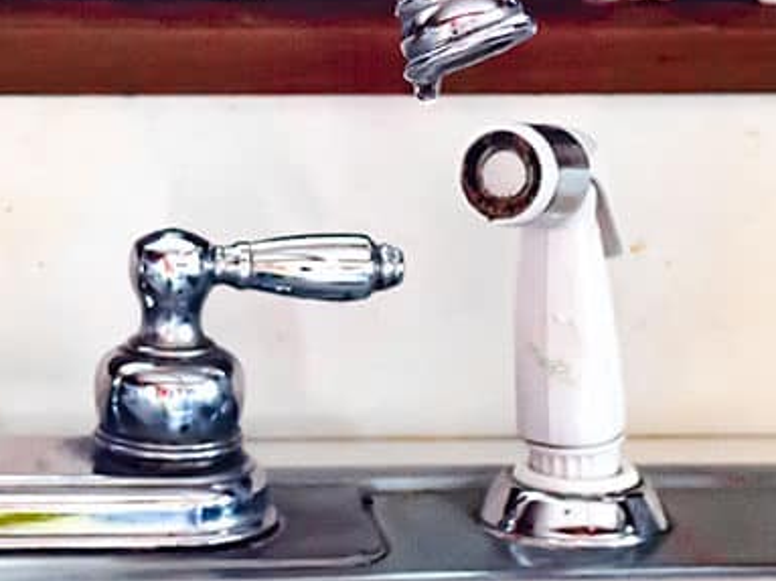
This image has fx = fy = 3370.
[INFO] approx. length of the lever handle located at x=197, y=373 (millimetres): 92
